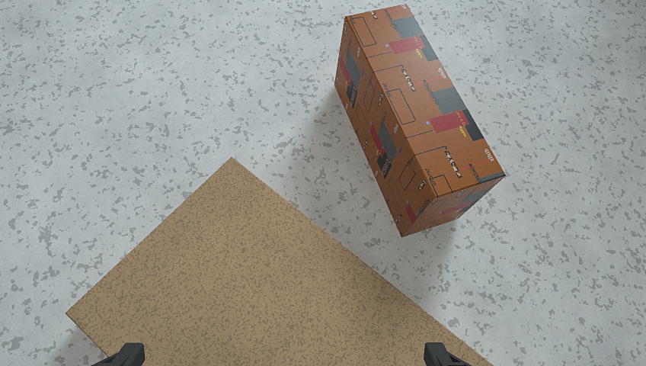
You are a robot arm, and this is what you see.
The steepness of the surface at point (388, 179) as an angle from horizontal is 90 degrees.
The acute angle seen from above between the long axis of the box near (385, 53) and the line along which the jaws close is 71 degrees.
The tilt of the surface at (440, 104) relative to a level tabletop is 0 degrees.
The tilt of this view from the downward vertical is 25 degrees.
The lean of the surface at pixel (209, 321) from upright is 90 degrees.
